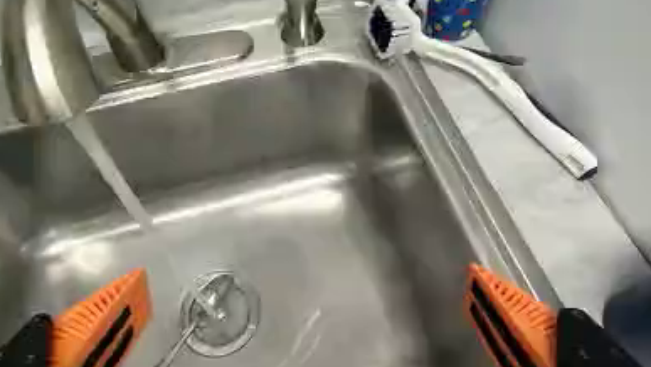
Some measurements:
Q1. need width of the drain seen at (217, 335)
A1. Looks like 10.6 centimeters.

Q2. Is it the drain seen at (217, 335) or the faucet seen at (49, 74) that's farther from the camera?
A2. That's the drain.

